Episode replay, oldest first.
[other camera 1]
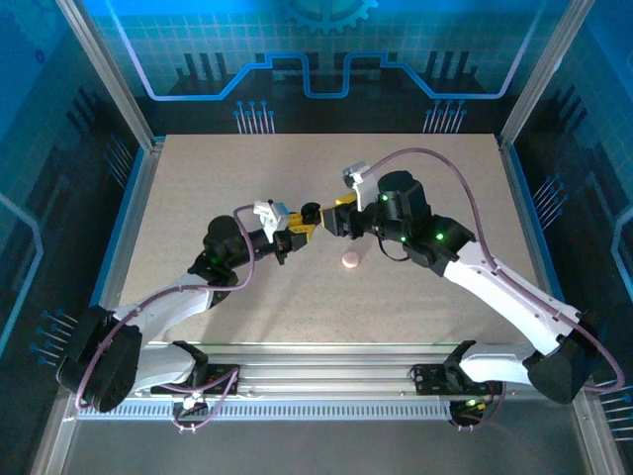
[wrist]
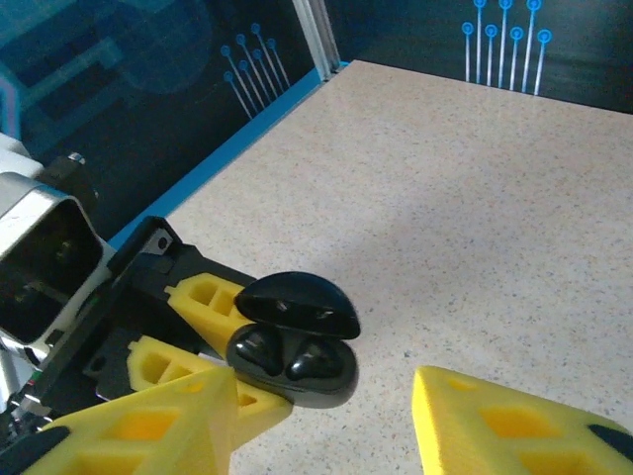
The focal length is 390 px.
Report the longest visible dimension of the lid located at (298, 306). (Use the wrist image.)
0.041 metres

